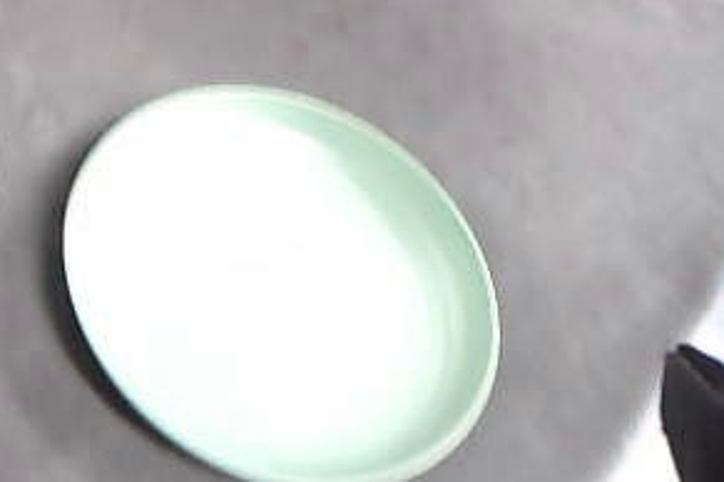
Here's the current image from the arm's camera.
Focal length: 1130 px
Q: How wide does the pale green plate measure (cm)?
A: About 20.5 centimetres.
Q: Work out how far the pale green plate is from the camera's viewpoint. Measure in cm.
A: About 51.9 centimetres.
